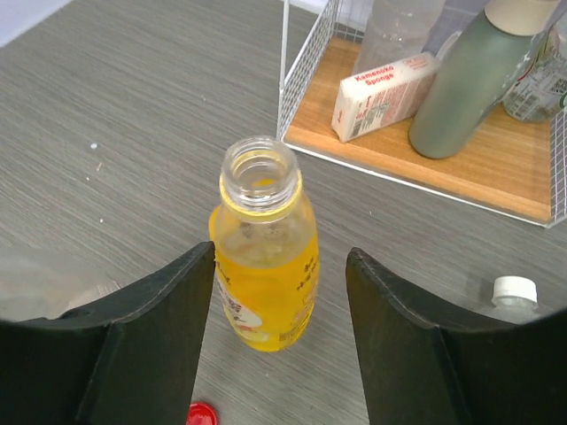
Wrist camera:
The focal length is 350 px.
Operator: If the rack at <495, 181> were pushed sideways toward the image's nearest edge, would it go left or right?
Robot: Right.
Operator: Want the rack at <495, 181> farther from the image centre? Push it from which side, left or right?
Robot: Left.
